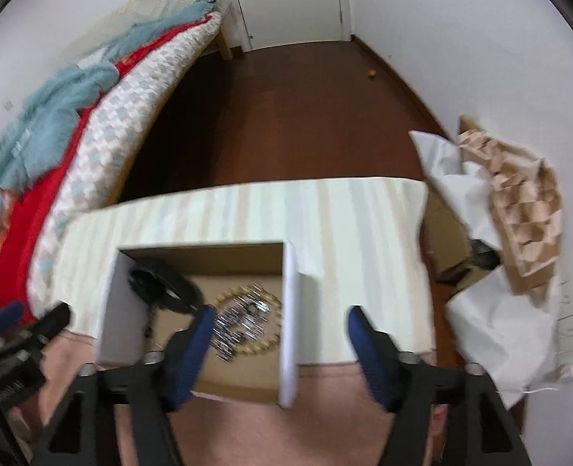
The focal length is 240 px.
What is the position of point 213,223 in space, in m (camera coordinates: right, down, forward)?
(-0.088, -0.011, 0.284)

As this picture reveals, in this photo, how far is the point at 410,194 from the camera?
0.950ft

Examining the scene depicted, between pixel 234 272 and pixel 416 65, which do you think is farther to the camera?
pixel 416 65

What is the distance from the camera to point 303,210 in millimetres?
276

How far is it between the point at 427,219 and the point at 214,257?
0.627 meters

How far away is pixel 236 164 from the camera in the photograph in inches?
37.44

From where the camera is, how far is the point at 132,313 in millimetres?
210

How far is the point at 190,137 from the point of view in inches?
43.34

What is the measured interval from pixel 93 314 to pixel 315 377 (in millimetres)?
297

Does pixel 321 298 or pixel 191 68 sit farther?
pixel 191 68

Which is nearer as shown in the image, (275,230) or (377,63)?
(275,230)

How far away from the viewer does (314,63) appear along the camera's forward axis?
1.366m

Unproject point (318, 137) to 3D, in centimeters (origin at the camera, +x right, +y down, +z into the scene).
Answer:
(13.8, -40.6, 97.3)

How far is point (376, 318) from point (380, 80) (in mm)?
1492

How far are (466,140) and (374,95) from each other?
2.431ft

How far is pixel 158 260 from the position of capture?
21.3cm

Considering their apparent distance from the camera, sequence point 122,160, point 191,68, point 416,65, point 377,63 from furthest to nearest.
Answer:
point 191,68
point 377,63
point 416,65
point 122,160

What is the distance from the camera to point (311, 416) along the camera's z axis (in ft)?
0.569

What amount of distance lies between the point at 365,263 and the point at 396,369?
177 mm

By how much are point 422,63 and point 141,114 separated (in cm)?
118.5

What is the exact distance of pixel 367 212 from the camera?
26.5 cm

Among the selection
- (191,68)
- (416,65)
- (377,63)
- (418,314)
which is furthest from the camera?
(191,68)

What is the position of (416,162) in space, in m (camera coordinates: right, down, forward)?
(0.523, -0.289, 0.855)
